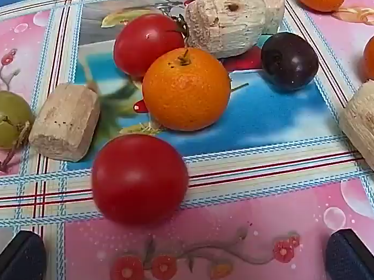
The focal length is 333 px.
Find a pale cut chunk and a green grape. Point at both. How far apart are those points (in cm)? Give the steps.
Pale cut chunk: pixel (66, 128), depth: about 11.9 cm
Green grape: pixel (5, 118), depth: about 12.3 cm
Offset in the image plane: about 3.0 cm
Depth offset = 12.3 - 11.9 = 0.4 cm
Straight-line distance = sqrt(offset in the image plane^2 + depth offset^2) = sqrt(3.0^2 + 0.4^2) = 3.0 cm
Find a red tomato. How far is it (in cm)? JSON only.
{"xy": [140, 180], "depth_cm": 10.2}
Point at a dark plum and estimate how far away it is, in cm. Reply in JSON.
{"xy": [289, 61], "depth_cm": 14.2}
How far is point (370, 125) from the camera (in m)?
0.118
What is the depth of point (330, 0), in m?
0.185
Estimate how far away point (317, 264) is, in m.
0.108
